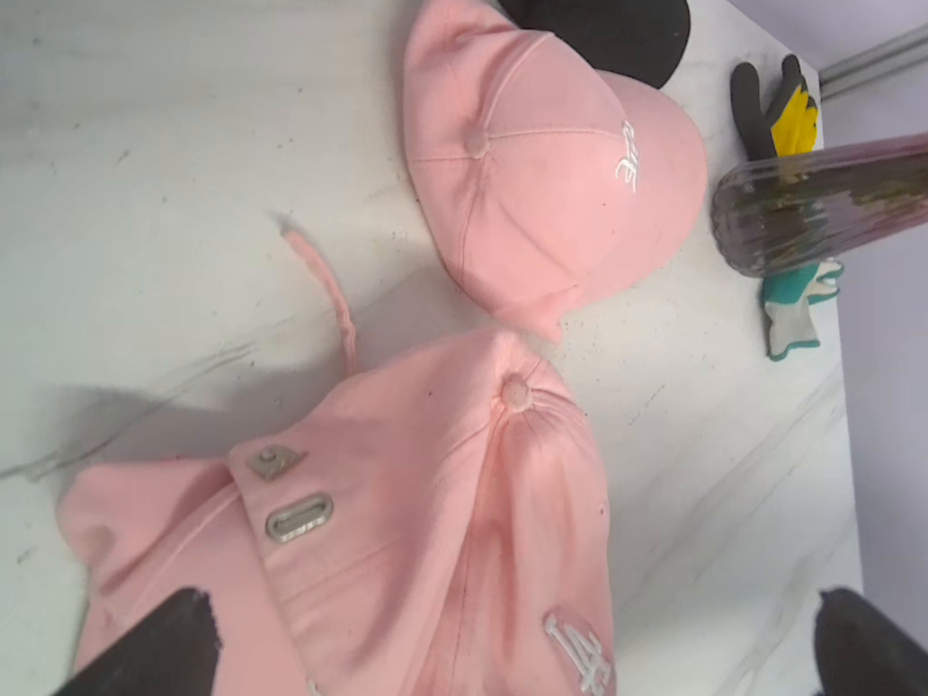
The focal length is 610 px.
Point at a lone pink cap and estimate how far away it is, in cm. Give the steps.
Location: (552, 162)
Endpoints: (463, 291), (587, 62)
Apparent span = √((587 - 463)² + (291 - 62)²) = 260 px
True span ≈ 15.3 cm
Depth = focal length · true span / apparent span = 610 · 15.3 / 260 = 35.9 cm
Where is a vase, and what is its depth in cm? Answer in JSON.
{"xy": [841, 188], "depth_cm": 49.4}
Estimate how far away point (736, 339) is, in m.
0.566
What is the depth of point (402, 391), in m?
0.267
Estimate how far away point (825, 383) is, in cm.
66.6
